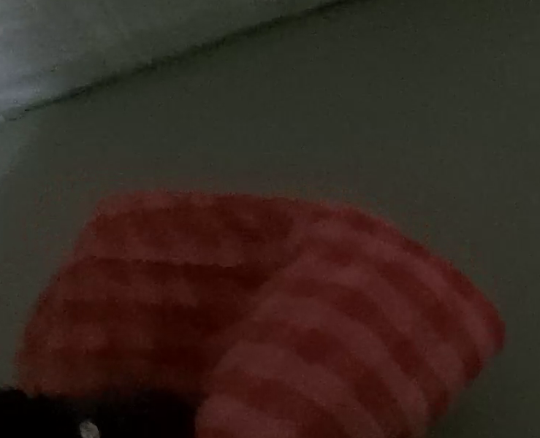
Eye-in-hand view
Farther one, point 169,148 or point 397,131?
Point 169,148
Check whether the distance from the camera to point 274,15 exceeds 0.7 meters. Yes or no?
No
What distance separates point 535,63 from the camera?
0.304 meters
what depth is point 373,96 at
0.344 meters
How far is point 196,21 from where the picture was taken?
0.480 meters
What's the depth to point 466,271?
0.225 meters
Estimate the true distance between point 397,131 and point 274,15.
0.217 meters
Estimate, in the real 3D scene, the distance from point 196,21 to point 169,148.
0.150 meters
